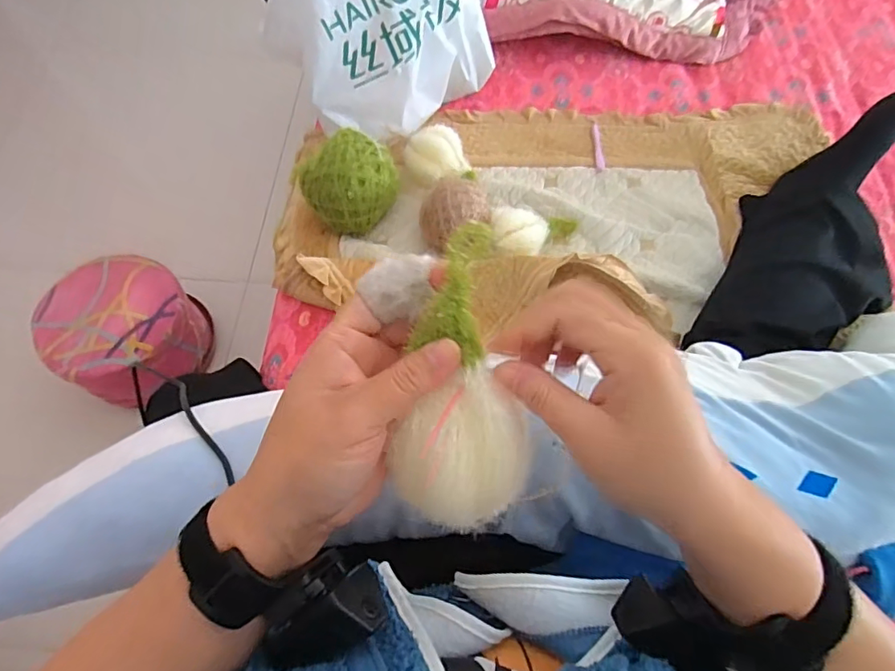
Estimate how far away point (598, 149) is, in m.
0.825
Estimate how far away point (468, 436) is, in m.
0.238
